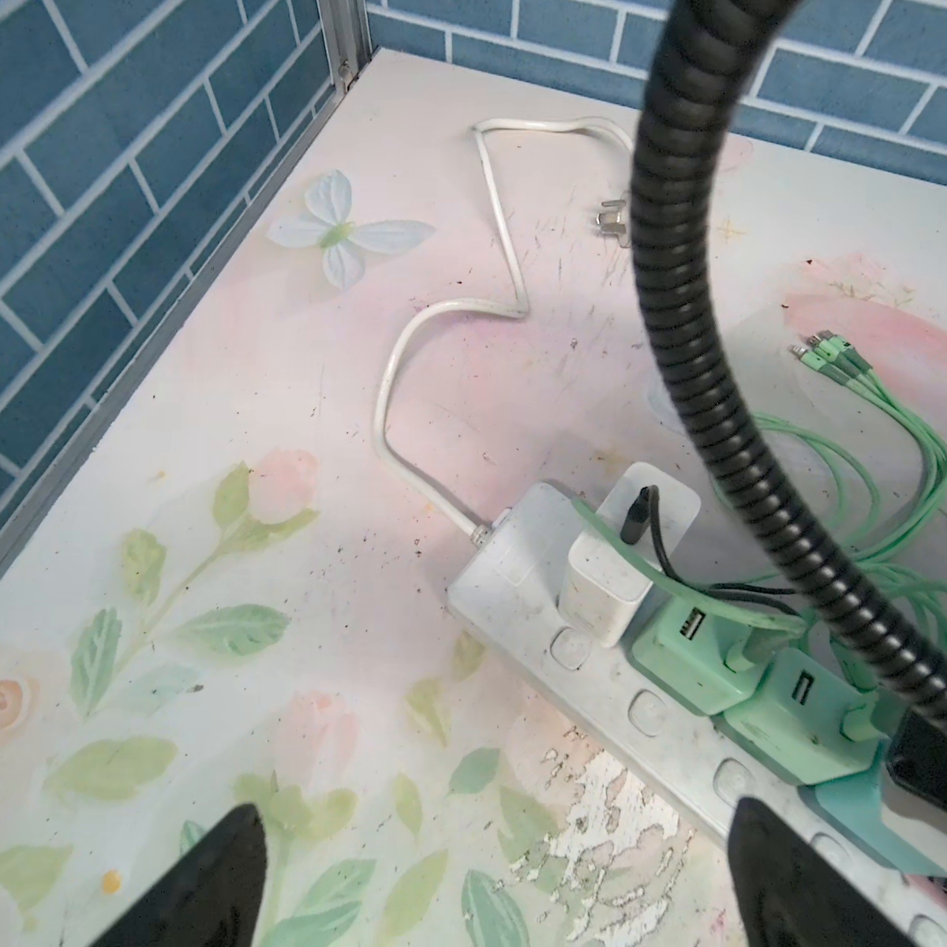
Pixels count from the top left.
Q: What is the current distance between the fingertips and the white charger cube in centimeters? Round it.
A: 12 cm
